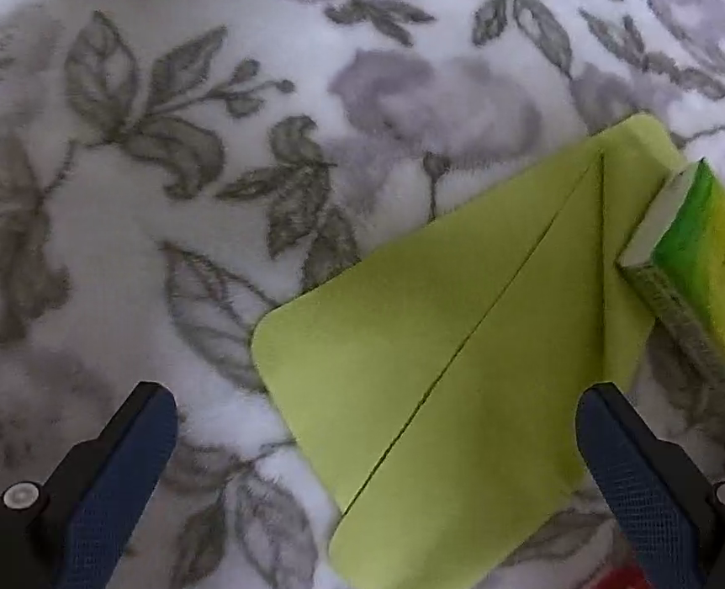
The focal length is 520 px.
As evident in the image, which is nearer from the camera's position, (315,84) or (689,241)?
(689,241)

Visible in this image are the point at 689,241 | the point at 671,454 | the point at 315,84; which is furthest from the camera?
the point at 315,84

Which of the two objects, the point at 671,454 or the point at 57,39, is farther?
the point at 57,39

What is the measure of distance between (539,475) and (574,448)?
0.045 feet

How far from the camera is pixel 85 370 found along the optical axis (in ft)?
0.417

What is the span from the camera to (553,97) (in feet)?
0.538

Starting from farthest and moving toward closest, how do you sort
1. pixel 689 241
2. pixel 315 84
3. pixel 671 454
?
pixel 315 84 > pixel 689 241 > pixel 671 454

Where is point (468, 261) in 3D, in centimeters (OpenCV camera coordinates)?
(3.1, -0.9, 14.7)

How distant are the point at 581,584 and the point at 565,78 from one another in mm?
175

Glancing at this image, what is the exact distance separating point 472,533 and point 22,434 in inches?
5.12

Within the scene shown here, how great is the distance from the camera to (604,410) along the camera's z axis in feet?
0.325

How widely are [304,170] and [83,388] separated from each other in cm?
8.9

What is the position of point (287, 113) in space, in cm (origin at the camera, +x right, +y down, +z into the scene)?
(-2.3, -5.4, 14.8)

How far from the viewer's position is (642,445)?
3.34 inches

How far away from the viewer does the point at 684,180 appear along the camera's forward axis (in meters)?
0.139

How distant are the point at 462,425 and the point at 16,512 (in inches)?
4.35

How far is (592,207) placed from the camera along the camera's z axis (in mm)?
154

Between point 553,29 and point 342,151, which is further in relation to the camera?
point 553,29

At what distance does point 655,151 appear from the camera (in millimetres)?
164

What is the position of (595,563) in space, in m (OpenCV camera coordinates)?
(0.073, 0.088, 0.138)

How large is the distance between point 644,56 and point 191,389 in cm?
20.9

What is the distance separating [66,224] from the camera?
5.22 inches

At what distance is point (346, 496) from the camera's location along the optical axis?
0.131 m
